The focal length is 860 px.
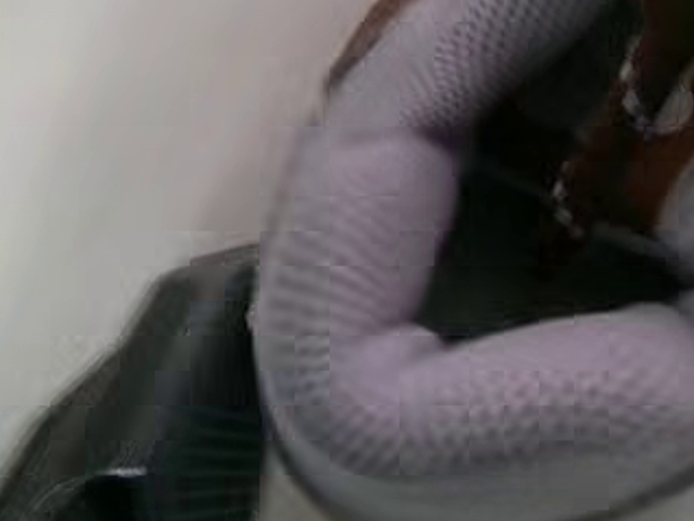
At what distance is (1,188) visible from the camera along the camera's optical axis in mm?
125

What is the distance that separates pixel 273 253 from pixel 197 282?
0.014 meters

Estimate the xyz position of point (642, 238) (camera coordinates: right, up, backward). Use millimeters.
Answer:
(27, 2, -74)

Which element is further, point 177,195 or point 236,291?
point 177,195

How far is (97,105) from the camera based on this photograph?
12.6cm

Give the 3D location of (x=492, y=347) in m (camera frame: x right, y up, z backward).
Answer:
(0.011, -0.007, -0.065)

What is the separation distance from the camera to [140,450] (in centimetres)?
6.5

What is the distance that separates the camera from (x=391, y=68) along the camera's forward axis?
0.228 feet

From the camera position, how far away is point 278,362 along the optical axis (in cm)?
7.0

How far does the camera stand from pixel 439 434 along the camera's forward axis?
0.207ft

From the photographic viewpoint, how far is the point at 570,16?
6.7 cm

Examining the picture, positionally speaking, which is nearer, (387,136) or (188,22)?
(387,136)

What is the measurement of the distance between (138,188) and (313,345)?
0.062 m

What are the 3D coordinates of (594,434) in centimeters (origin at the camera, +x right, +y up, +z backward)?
(1.8, -1.3, -6.0)

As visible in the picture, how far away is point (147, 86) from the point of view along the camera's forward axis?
0.410ft

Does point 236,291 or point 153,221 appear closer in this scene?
point 236,291

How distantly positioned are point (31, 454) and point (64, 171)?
0.210 feet

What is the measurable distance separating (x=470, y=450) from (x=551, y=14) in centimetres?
3.5

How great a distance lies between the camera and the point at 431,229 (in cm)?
7.0
